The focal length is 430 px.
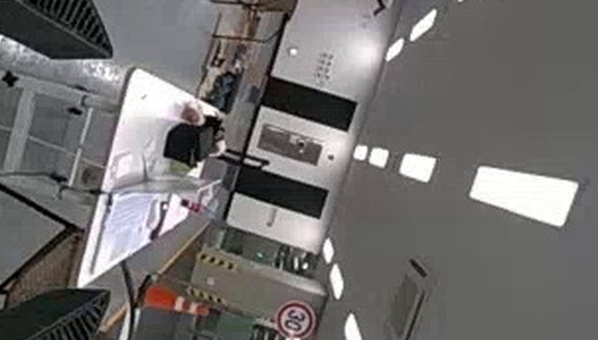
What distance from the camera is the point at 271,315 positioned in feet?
25.709

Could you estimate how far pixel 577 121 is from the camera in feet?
8.820

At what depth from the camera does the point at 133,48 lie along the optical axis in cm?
265.2

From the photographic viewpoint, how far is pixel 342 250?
26.224ft

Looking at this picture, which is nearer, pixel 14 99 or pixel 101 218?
pixel 101 218

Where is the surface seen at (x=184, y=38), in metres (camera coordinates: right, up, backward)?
(-0.970, 1.108, -3.538)

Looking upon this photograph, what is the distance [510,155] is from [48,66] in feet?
10.240

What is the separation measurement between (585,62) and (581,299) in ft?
4.926

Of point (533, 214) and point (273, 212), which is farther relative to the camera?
point (273, 212)

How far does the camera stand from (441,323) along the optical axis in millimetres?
3517

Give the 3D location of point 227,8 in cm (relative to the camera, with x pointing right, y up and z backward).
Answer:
(-77.9, 174.7, -458.9)

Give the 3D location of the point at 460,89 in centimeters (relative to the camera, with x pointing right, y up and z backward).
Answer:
(176.1, 87.9, -484.1)

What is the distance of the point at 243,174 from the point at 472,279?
23.423 feet

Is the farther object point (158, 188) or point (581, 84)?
point (581, 84)

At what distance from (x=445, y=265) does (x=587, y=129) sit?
1648 mm

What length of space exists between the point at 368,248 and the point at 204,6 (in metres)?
4.151

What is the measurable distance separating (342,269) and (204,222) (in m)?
2.694

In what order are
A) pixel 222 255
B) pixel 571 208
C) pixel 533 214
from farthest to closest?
pixel 222 255, pixel 533 214, pixel 571 208

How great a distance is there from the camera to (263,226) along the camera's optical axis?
32.385ft

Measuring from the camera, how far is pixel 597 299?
82.33 inches

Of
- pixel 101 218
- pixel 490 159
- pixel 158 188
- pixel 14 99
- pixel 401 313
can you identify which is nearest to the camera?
pixel 101 218

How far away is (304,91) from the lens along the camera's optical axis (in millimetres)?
9941

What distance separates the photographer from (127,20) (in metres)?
2.461
